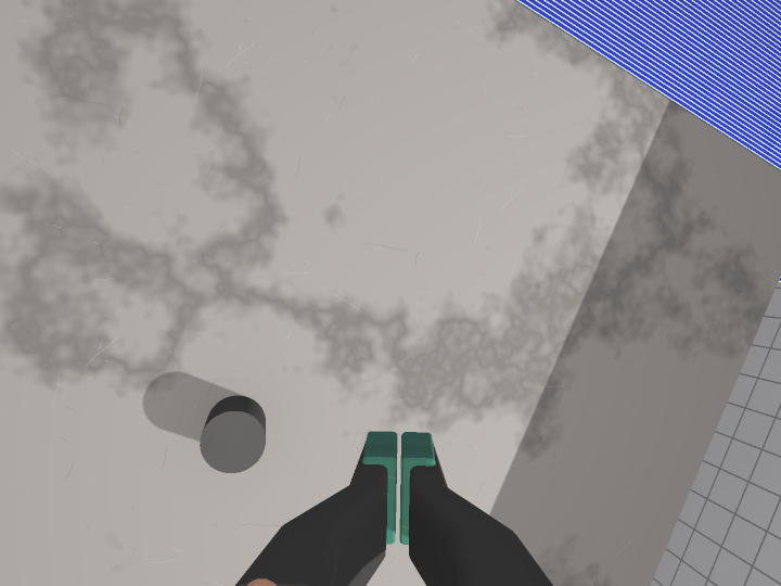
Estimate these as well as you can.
To get the tool pointing straight at point x=136, y=244, which way do I go and by how much? Use a full sentence.

To center point x=136, y=244 on the tool axis, the gripper moves 14.2 centimeters to the left and 5.0 centimeters up.

How far apart are the fingertips and the cap located at x=233, y=434? Use a full sentence.

Distance from the claw tips to the cap located at x=233, y=434 is estimated at 16.5 centimeters.

How far ahead of the fingertips, along the gripper's axis, is point x=464, y=35? Use a full sentence.

Along the gripper's pointing direction, point x=464, y=35 lies ahead of the fingertips by 21.1 centimeters.

Determine the lateral and vertical displacement of the end effector required to align it with point x=464, y=35 in the tool frame. Use a full sentence.

Lining up the fingers on point x=464, y=35 means moving them 3.7 centimeters to the right and 17.3 centimeters up.

Compute the distance along the gripper's forward axis from the finger tips to point x=136, y=244. Use a full sentence.

Along the gripper's pointing direction, point x=136, y=244 lies ahead of the fingertips by 15.8 centimeters.

If the end effector wanted to touch point x=381, y=256, how should it shift along each of its own axes? Use a full sentence.

The three-part move needed to put the fingertips on point x=381, y=256 is 1.2 centimeters to the left, 4.2 centimeters up and 19.1 centimeters forward.

